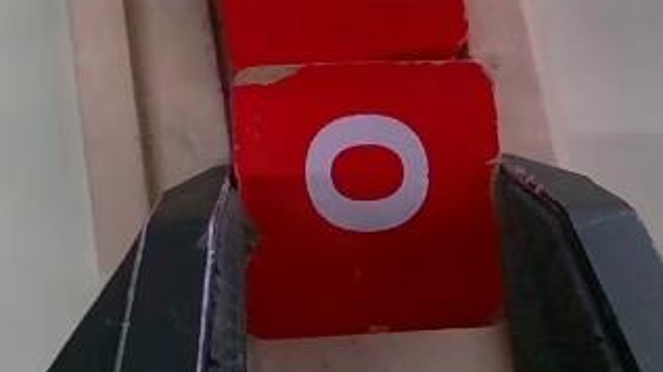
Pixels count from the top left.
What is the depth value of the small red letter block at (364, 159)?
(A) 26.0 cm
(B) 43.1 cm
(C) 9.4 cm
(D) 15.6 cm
(C)
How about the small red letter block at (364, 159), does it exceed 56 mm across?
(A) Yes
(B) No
(B)
